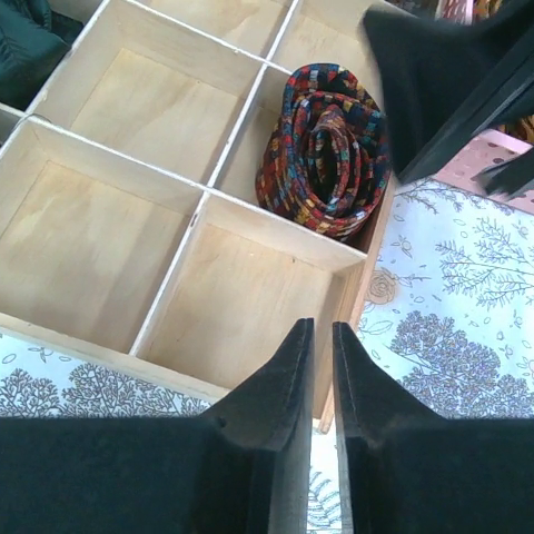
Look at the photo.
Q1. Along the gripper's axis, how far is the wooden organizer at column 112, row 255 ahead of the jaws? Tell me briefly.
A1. 125 millimetres ahead.

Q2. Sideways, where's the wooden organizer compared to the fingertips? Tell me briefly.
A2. Probably 141 millimetres left.

